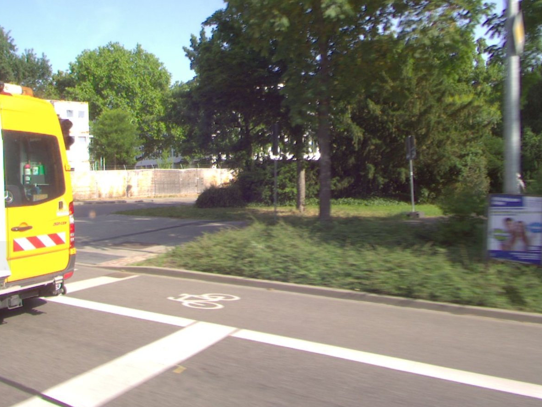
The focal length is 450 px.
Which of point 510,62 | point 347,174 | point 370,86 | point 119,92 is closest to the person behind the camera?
point 510,62

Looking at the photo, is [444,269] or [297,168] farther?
[297,168]

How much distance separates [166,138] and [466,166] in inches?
1878

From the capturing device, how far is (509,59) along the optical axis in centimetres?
626

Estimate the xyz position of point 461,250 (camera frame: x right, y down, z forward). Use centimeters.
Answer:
(316, 76, 792)

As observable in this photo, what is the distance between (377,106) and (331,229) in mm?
15104

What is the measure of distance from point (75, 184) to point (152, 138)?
6059 centimetres

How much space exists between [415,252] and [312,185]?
17598 millimetres

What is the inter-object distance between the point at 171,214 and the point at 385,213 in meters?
9.49

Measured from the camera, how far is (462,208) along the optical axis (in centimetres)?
878

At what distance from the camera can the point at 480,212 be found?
888cm

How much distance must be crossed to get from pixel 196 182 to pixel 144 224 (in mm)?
23907

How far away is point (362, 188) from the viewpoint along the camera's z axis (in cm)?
2508

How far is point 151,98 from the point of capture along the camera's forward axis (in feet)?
191

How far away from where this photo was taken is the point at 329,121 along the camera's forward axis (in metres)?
9.82

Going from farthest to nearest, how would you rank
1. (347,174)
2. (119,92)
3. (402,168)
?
(119,92) > (347,174) > (402,168)

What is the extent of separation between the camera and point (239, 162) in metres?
26.1

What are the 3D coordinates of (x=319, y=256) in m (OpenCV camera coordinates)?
(0.74, 0.79, 7.17)

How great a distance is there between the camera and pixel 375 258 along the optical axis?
265 inches

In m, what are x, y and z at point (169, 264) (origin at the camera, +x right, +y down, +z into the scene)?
(-1.85, 1.07, 8.13)

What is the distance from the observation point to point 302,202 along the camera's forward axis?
764 inches

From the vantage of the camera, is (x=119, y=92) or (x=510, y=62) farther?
(x=119, y=92)

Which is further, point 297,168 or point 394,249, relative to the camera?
point 297,168
